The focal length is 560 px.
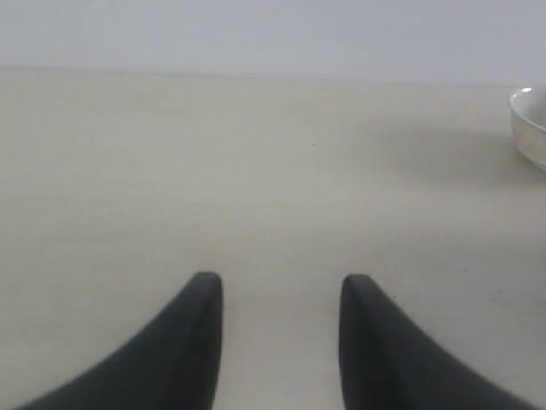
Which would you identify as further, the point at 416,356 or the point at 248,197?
the point at 248,197

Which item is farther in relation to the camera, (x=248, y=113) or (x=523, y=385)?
(x=248, y=113)

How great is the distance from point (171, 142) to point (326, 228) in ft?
0.635

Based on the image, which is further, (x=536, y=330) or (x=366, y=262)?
(x=366, y=262)

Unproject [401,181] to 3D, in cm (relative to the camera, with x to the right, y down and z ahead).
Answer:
(11.6, -2.1, 50.5)

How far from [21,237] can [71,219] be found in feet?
0.122

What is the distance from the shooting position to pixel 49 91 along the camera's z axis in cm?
63.2

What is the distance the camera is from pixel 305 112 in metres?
0.618

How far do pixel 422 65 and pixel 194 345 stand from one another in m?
0.660

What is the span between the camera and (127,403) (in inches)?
2.62

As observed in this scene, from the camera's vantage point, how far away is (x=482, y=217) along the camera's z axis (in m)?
0.463

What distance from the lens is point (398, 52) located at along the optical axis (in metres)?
0.672

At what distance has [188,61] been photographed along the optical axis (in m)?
0.678

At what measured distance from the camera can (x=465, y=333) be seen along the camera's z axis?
1.170 feet

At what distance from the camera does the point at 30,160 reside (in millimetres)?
509

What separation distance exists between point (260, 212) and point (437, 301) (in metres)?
0.157

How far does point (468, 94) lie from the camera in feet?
2.219

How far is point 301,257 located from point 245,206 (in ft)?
0.248

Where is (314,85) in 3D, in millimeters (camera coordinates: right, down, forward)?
(50, -146, 682)

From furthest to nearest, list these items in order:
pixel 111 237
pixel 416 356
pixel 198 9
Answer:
1. pixel 198 9
2. pixel 111 237
3. pixel 416 356

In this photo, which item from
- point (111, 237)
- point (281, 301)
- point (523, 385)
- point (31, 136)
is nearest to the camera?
point (523, 385)

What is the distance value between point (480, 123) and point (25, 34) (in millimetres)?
523

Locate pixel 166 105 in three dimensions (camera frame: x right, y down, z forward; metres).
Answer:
(-0.116, -0.108, 0.617)
